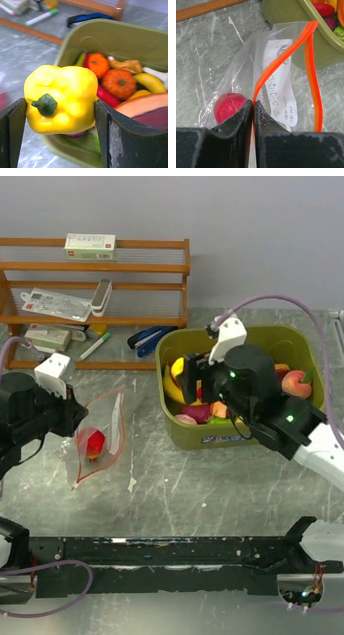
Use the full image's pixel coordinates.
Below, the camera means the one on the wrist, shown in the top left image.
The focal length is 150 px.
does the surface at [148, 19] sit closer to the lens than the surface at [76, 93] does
No
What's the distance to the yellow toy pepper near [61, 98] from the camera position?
131 millimetres
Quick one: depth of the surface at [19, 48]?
492 millimetres
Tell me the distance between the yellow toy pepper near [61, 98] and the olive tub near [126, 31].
254 millimetres
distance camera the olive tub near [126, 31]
327 millimetres
